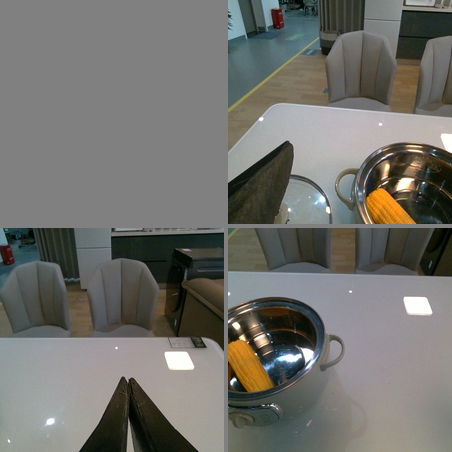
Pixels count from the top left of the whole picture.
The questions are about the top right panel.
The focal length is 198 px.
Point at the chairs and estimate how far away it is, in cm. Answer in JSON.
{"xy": [361, 71], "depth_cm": 142.2}
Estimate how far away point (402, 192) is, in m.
0.420
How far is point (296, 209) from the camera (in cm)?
43.1
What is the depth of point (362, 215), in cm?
29.2
